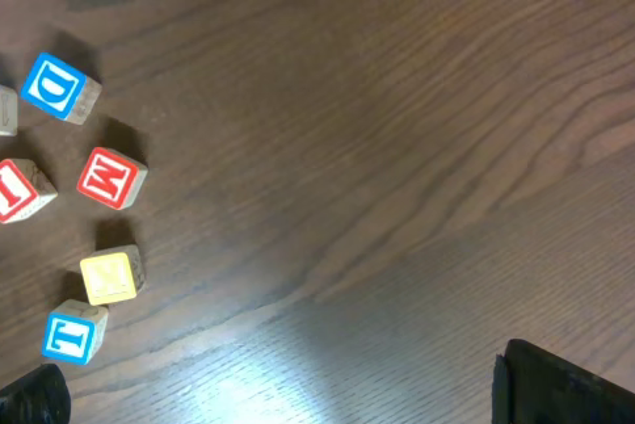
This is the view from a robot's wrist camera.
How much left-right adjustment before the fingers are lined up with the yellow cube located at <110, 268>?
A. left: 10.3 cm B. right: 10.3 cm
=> A.
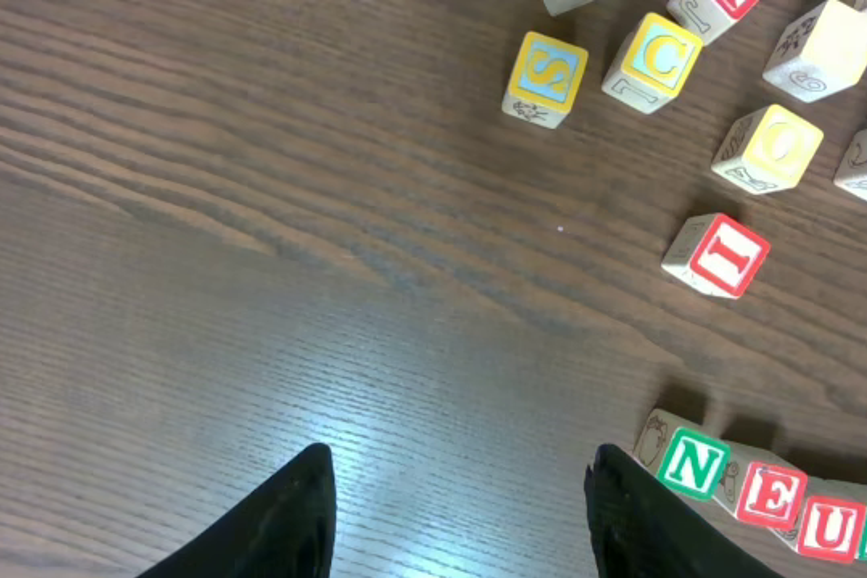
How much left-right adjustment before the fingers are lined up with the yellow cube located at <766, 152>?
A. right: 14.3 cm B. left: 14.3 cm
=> A.
